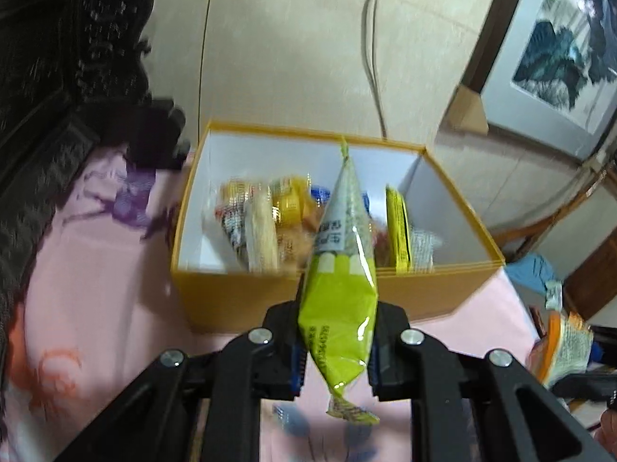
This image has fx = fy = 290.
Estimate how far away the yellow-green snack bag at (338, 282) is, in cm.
9.0
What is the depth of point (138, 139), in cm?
37.6
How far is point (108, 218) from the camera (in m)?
0.322
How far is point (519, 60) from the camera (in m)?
0.451
